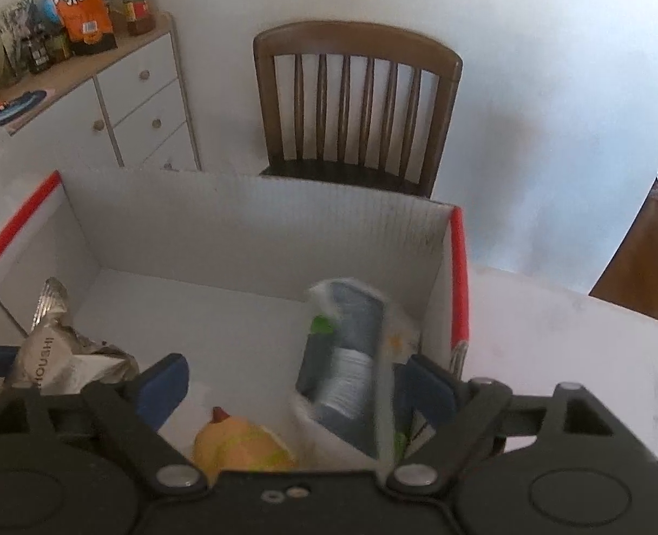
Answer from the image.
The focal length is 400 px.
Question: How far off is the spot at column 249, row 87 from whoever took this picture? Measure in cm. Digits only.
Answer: 93.8

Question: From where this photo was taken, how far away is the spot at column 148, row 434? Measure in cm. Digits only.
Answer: 6.5

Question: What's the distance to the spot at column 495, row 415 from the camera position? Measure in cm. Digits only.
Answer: 7.7

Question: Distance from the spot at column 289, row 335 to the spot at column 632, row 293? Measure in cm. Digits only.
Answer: 179.1

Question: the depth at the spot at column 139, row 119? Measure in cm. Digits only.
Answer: 82.3

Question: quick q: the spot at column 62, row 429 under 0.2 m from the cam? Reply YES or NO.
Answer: YES

